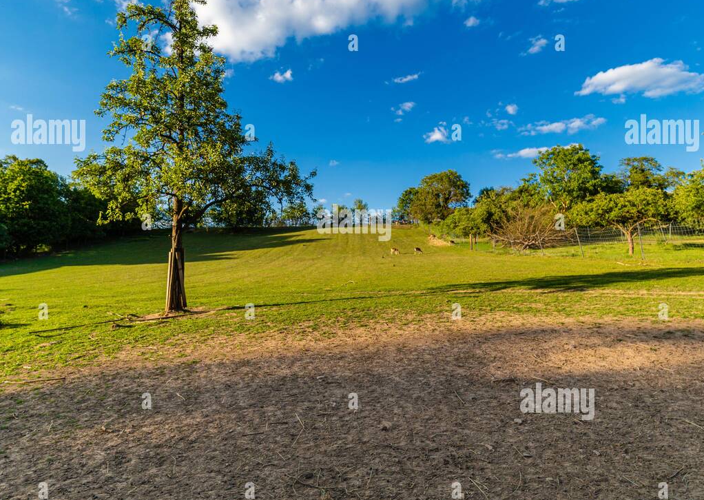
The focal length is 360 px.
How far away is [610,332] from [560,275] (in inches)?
705

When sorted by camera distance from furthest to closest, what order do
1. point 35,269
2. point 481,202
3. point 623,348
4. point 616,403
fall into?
1. point 481,202
2. point 35,269
3. point 623,348
4. point 616,403

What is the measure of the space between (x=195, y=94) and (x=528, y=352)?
15.3 m

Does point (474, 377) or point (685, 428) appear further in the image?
point (474, 377)

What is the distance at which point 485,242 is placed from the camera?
7504cm

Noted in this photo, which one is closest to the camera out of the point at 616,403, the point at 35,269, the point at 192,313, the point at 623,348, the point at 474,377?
the point at 616,403

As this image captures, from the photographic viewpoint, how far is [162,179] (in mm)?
14154

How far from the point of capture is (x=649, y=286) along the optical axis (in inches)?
747

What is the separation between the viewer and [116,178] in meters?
15.0

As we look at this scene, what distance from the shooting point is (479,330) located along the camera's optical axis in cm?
1168

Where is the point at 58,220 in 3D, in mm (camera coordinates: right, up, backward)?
(-53527, 5379, -65561)

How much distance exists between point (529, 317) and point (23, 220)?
77256 millimetres

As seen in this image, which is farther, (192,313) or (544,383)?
(192,313)

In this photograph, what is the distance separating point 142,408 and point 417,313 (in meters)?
10.7

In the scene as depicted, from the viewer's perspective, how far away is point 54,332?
12408mm

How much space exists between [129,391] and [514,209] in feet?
202

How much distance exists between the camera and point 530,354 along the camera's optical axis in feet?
29.3

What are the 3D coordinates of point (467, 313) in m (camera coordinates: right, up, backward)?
(4.75, -2.61, -14.57)

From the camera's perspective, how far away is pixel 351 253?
61.1 m

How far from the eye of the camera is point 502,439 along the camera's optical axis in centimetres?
498

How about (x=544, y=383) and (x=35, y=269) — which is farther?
(x=35, y=269)

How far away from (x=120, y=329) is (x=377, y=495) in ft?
41.2

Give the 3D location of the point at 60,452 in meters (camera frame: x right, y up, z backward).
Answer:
(-4.05, -2.82, -4.93)
